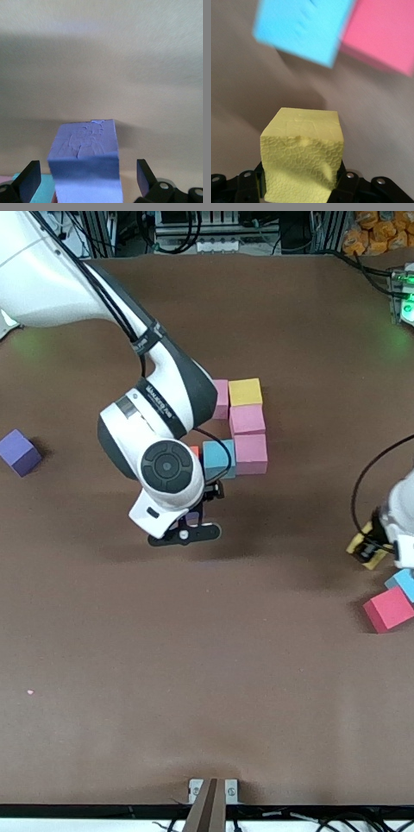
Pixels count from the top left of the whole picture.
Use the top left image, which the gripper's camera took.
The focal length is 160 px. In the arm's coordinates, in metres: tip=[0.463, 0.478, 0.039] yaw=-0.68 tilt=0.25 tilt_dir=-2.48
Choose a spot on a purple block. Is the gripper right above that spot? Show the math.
Purple block: pixel (85, 162)
Spot straight below the gripper: (89, 161)
Error right in the image ~ 0.000 m
Error up in the image ~ 0.017 m
Image right, in the arm's axes = (cos(yaw), sin(yaw)) = (cos(-0.68), sin(-0.68)) = (0.778, -0.629)
Image up, in the arm's axes = (-sin(yaw), cos(yaw)) = (0.629, 0.778)
Move = error right * image right + error up * image up = 0.000 * (0.778, -0.629) + 0.017 * (0.629, 0.778) = (0.011, 0.013) m
Target = tip + move = (0.463, 0.478) + (0.011, 0.013) = (0.474, 0.491) m
Length of the move = sqrt(0.011**2 + 0.013**2) = 0.017 m
Lined up (within 0.02 m)? 0.017 < 0.02, so yes
